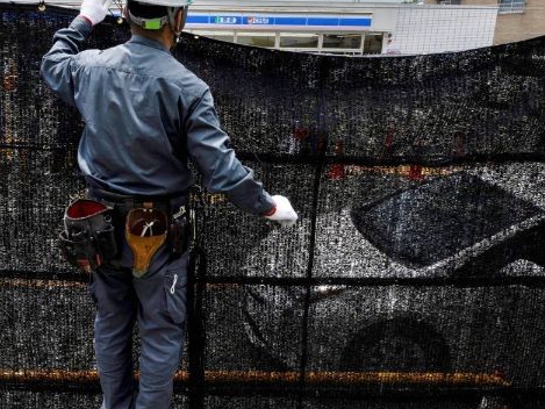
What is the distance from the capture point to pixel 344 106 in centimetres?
262

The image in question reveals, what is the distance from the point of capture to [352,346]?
290cm

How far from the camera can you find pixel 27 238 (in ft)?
7.94

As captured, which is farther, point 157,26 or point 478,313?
point 478,313

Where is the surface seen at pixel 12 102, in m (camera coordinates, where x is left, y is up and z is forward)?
(1.08, 0.42, 2.27)

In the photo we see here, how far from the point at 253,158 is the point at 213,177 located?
2.14 feet

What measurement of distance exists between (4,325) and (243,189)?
1403mm

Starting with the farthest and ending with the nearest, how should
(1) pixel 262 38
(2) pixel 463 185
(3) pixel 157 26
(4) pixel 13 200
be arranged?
(1) pixel 262 38 → (2) pixel 463 185 → (4) pixel 13 200 → (3) pixel 157 26

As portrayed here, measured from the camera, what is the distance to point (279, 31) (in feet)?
68.6

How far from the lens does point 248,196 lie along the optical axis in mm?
1933

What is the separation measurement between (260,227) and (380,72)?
32.4 inches

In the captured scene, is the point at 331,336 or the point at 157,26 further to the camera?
the point at 331,336

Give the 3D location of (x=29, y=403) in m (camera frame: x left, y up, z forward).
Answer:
(1.15, -0.95, 2.65)

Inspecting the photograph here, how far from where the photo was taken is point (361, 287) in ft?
9.26

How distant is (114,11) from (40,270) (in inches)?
45.9

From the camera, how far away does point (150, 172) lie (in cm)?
208

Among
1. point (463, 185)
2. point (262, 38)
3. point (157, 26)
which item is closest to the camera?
point (157, 26)

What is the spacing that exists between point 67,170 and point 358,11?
20477mm

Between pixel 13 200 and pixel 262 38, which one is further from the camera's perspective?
pixel 262 38

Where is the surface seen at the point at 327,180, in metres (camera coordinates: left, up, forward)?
(-0.21, 0.11, 2.66)

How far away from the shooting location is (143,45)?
2.02 m

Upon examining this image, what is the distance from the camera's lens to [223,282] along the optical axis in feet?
8.73

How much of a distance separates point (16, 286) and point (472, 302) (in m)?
2.08
